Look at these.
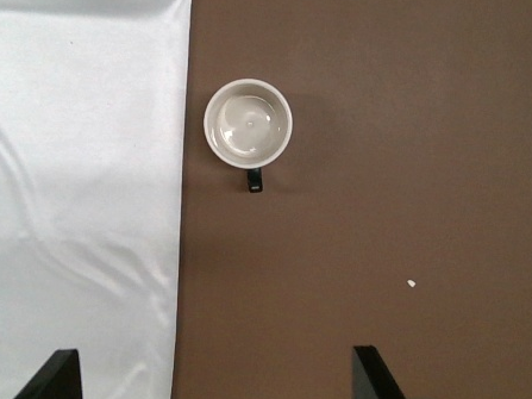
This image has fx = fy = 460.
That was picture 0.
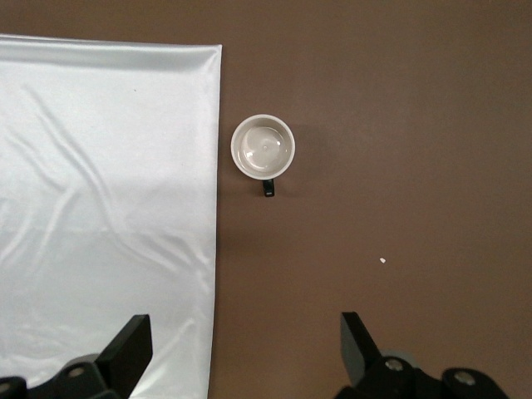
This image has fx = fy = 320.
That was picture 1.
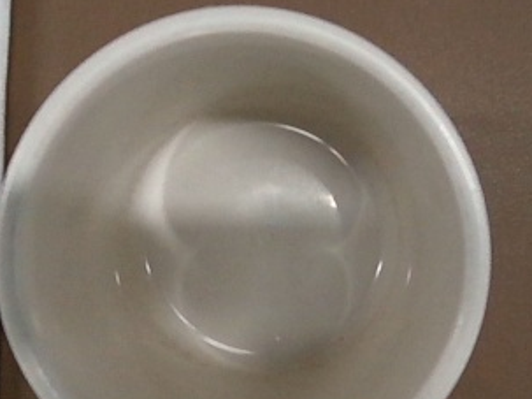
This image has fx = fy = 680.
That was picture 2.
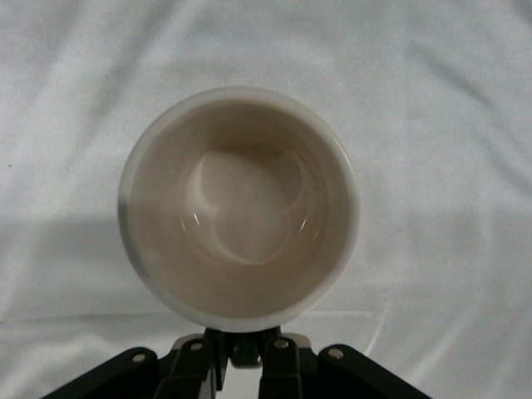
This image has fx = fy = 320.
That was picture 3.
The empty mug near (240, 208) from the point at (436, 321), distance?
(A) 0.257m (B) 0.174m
(B) 0.174m
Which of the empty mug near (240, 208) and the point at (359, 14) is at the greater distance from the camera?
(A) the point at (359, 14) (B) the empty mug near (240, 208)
(A) the point at (359, 14)
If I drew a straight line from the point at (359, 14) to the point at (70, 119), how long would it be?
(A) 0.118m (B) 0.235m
(B) 0.235m
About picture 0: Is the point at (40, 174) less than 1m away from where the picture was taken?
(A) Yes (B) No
(A) Yes
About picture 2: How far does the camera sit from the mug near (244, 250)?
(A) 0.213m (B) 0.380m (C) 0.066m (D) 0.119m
(A) 0.213m
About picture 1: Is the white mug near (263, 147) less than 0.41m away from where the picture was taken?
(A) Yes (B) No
(B) No
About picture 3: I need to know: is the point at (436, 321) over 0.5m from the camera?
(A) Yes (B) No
(B) No
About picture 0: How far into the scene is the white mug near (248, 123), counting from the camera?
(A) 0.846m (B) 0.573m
(B) 0.573m
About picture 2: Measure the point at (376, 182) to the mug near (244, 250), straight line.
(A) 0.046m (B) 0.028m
(A) 0.046m
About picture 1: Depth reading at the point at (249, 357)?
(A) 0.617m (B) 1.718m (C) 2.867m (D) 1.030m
(A) 0.617m
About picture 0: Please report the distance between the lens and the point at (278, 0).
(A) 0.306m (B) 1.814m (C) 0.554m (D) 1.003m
(C) 0.554m
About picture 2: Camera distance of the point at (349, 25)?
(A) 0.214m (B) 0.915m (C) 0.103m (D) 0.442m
(A) 0.214m
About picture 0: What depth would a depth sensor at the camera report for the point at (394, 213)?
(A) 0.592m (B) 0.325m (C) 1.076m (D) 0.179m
(A) 0.592m
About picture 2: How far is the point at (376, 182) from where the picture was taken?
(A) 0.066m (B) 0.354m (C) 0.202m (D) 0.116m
(C) 0.202m
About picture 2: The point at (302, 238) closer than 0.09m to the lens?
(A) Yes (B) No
(B) No
